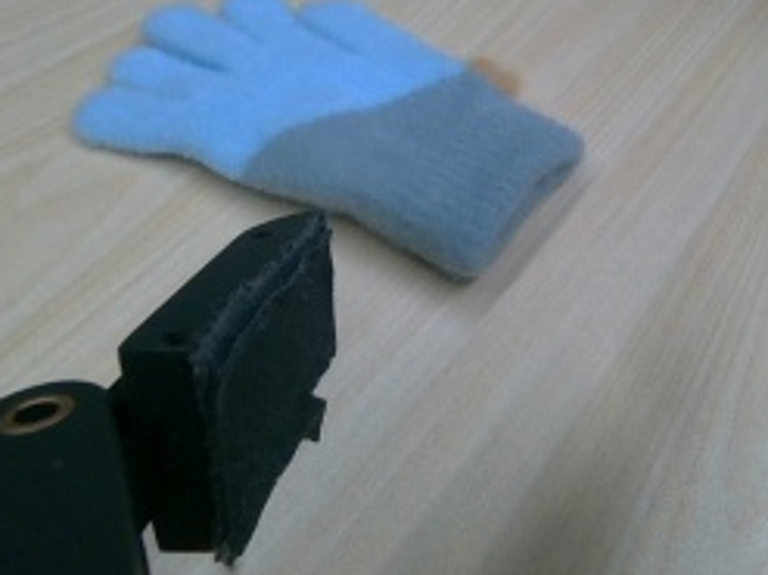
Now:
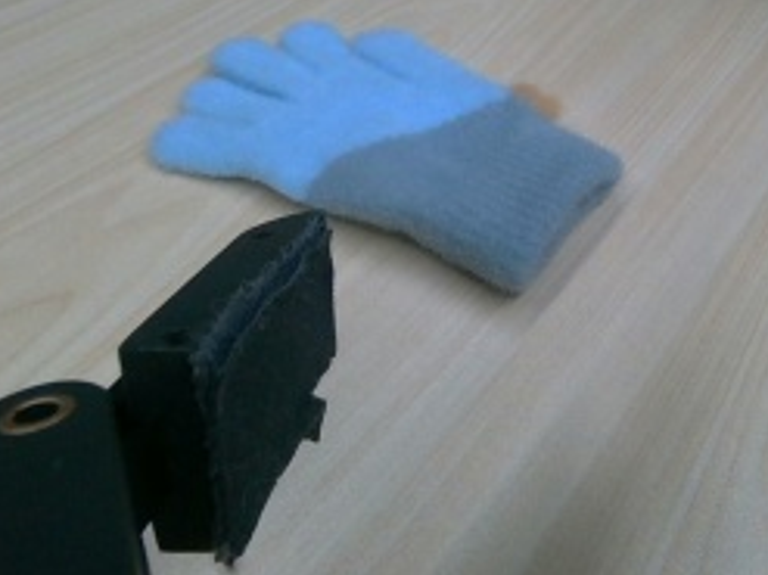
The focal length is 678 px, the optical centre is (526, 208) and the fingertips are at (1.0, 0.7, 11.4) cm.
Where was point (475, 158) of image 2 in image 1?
[427, 136]
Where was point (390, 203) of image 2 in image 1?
[334, 183]
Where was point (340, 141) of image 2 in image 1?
[282, 116]
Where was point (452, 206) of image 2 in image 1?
[401, 187]
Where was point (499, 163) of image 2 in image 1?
[452, 141]
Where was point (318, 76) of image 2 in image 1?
[261, 47]
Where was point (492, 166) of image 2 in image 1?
[445, 144]
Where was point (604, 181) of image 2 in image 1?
[564, 162]
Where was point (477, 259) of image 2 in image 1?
[427, 243]
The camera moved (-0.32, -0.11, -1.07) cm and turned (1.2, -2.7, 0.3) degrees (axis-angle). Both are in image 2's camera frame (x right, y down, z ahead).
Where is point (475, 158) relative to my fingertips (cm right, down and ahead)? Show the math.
In image 1: (427, 136)
Lens distortion: small
Without the rotation = (427, 136) rotated by (-1.2, 2.7, -0.3) degrees = (459, 151)
Parallax in x = 459 - 475 = -16 px
Pixels from centre = 459 - 526 = -67 px
Depth = (focal length · move right - pixels from centre · move ahead) / parallax = (678 · (-0.32) - (-67) · (-1.07)) / (-16) = (-216.96 - 71.69) / (-16) = -288.65 / (-16) = 18.0 cm
Right of the camera = (x - centre x) · depth / focal length = (475 - 526) · 18.0 / 678 = -1.4 cm
Down from the camera = (y - centre y) · depth / focal length = (158 - 208) · 18.0 / 678 = -1.3 cm
Offset = (right, down, depth) - fingertips = (-1.4, -1.3, 18.0) - (1.0, 0.7, 11.4) = (-2.4, -2.0, 6.6) cm
Is that point where the fingertips would close? no
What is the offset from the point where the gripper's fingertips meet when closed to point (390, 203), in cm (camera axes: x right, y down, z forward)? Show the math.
In image 1: (334, 183)
Lens distortion: small
Without the rotation = (334, 183) rotated by (-1.2, 2.7, -0.3) degrees = (368, 198)
Parallax in x = 368 - 390 = -22 px
Pixels from centre = 368 - 526 = -158 px
Depth = (focal length · move right - pixels from centre · move ahead) / parallax = (678 · (-0.32) - (-158) · (-1.07)) / (-22) = (-216.96 - 169.06) / (-22) = -386.02 / (-22) = 17.5 cm
Right of the camera = (x - centre x) · depth / focal length = (390 - 526) · 17.5 / 678 = -3.5 cm
Down from the camera = (y - centre y) · depth / focal length = (203 - 208) · 17.5 / 678 = -0.1 cm
Offset = (right, down, depth) - fingertips = (-3.5, -0.1, 17.5) - (1.0, 0.7, 11.4) = (-4.5, -0.8, 6.1) cm
Is that point where the fingertips would close? no
